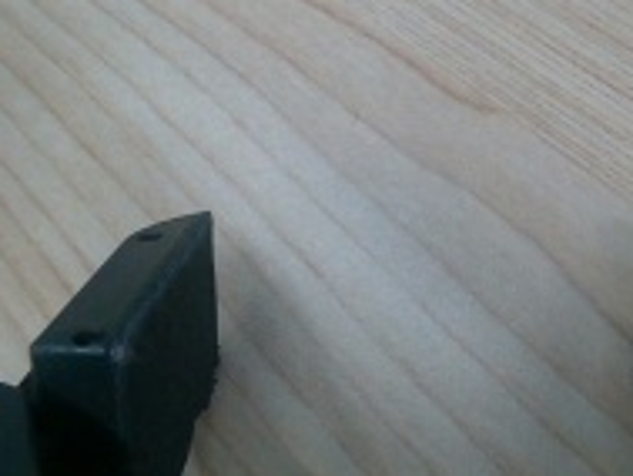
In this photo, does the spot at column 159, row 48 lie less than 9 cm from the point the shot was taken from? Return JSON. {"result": false}
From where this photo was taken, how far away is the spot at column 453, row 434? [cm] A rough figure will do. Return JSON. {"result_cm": 10}
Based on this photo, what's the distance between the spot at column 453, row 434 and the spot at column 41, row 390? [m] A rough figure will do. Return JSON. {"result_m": 0.06}
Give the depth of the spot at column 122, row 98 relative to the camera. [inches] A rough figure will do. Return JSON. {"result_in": 5}
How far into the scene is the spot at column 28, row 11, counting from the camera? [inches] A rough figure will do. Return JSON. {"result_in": 6}
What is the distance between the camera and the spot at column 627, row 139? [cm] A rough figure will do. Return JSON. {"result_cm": 12}
